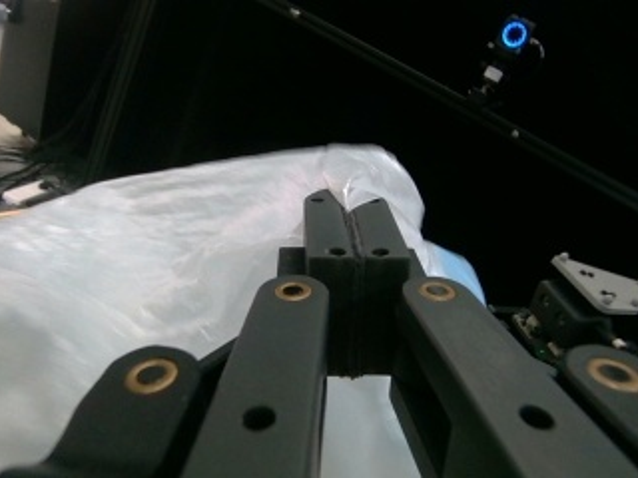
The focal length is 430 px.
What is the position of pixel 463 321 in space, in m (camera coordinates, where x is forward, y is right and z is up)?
(0.066, 0.022, -0.013)

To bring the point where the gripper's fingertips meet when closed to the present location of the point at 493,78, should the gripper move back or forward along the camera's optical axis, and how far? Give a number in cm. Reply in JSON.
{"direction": "forward", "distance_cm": 97.1}

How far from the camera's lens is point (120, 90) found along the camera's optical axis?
1457mm

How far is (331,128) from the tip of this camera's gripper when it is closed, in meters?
1.22

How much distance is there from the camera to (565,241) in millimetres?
1105

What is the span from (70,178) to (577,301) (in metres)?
1.93

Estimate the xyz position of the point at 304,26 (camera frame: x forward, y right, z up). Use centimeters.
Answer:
(122.0, -4.3, 60.1)

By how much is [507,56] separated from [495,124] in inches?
6.30

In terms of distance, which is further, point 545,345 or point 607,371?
point 545,345

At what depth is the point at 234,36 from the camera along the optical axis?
1337mm

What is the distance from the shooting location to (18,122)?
178.4 centimetres

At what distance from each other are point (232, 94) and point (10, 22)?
41.17 inches

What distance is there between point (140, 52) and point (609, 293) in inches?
59.29

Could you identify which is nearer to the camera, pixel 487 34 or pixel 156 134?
pixel 487 34

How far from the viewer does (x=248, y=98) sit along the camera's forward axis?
1373 millimetres

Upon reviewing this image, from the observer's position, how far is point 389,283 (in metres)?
0.09

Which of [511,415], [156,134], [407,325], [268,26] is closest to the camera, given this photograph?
[511,415]

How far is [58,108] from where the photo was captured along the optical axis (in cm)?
166.5

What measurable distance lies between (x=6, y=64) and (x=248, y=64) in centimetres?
115.3

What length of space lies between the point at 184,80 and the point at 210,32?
191 mm

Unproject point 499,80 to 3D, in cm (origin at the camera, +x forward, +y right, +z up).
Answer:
(107.9, 45.0, 39.6)

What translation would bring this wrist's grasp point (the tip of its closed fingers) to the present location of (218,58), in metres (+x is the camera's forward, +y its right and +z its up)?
(1.278, -0.328, 0.576)

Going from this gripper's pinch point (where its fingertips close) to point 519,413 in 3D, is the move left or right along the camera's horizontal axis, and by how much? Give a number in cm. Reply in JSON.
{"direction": "right", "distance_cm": 2.0}

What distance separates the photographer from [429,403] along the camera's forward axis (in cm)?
7.5

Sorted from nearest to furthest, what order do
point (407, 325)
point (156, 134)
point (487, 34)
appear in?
point (407, 325) → point (487, 34) → point (156, 134)

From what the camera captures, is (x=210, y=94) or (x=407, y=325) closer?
(x=407, y=325)

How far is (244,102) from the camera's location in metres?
1.38
